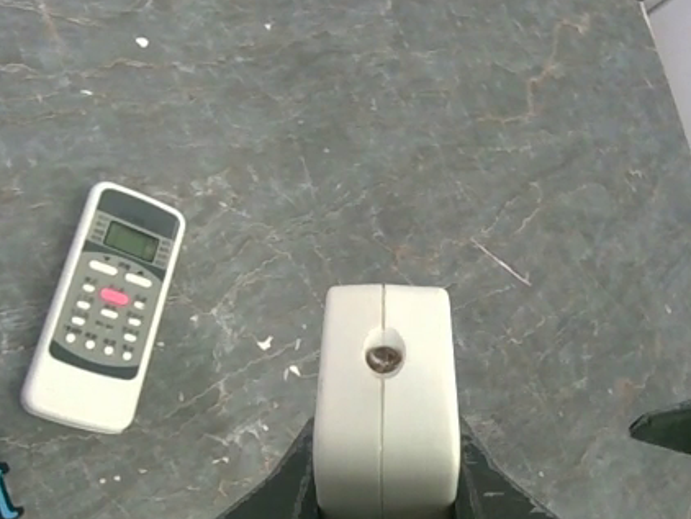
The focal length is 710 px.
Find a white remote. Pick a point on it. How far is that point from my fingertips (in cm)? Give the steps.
Where the fingertips would meet: at (388, 431), depth: about 14.9 cm
White remote: at (81, 393), depth: about 35.2 cm
Forward = object depth - fingertip depth = 35.2 - 14.9 = 20.3 cm
Right of the fingertips: about -15.6 cm
Down from the fingertips: about 0.7 cm
Straight-line distance = sqrt(forward^2 + right^2 + down^2) = sqrt(20.3^2 + (-15.6)^2 + 0.7^2) = 25.6 cm
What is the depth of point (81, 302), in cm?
36.2
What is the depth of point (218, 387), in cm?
41.3
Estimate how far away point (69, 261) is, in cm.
36.6
